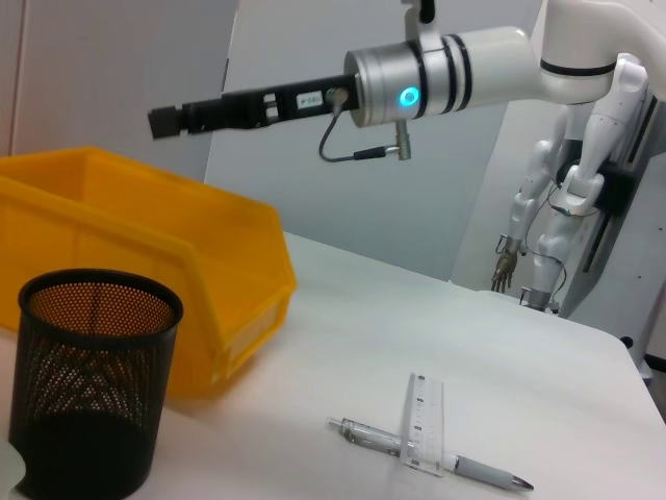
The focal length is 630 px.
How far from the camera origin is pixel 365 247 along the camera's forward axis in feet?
3.129

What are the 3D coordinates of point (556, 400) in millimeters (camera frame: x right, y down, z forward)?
(214, 138, 595)

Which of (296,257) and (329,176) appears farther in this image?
(329,176)

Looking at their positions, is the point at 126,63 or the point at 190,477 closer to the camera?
the point at 190,477

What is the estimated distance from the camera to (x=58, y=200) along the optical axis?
1.389 feet

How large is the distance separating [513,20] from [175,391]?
2.219 feet

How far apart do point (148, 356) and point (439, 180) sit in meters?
0.666

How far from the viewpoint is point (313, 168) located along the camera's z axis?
912 mm

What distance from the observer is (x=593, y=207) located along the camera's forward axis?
188.1 centimetres

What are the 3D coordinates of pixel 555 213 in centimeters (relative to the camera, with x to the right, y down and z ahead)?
(65.7, -11.2, 183.0)

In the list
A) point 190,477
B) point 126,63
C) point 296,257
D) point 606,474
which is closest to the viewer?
point 190,477

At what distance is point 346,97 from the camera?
432 millimetres

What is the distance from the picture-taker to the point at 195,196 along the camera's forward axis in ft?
1.768

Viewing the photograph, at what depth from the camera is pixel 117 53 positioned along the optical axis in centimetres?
60.9

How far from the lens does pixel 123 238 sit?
1.372 ft

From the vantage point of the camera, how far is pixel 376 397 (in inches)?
20.45

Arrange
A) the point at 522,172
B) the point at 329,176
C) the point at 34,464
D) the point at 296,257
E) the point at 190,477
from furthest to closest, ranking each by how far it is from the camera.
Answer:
the point at 522,172, the point at 329,176, the point at 296,257, the point at 190,477, the point at 34,464

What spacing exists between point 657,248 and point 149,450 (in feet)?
6.104

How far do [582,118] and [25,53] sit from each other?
1.768 m

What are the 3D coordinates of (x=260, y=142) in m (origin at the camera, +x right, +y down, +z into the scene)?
(-0.093, -0.156, 0.898)

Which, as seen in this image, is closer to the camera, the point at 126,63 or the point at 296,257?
the point at 126,63

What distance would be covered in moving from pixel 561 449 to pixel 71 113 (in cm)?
50.7

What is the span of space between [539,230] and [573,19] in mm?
2026
